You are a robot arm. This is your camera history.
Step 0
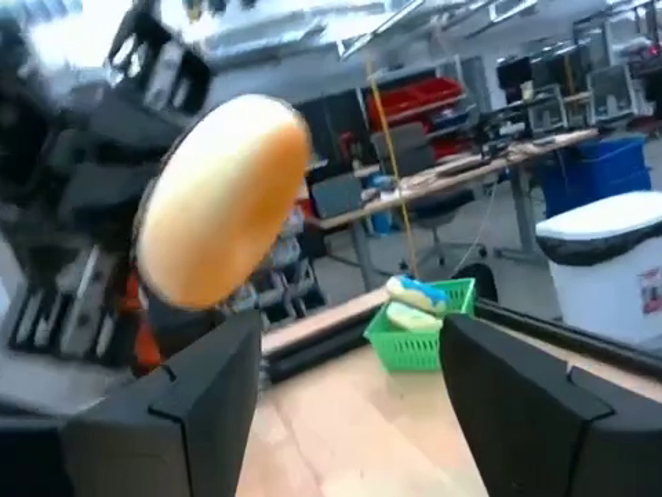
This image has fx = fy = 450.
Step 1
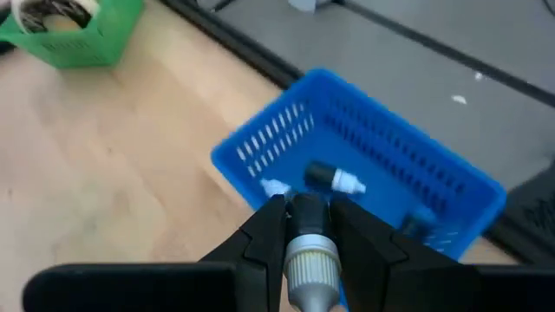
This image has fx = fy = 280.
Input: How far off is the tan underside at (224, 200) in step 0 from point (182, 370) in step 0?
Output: Approximately 0.07 m.
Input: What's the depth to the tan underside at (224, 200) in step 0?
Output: Approximately 0.13 m.
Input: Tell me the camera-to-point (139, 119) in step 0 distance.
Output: Approximately 0.19 m.
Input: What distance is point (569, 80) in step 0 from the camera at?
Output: Approximately 4.98 m.
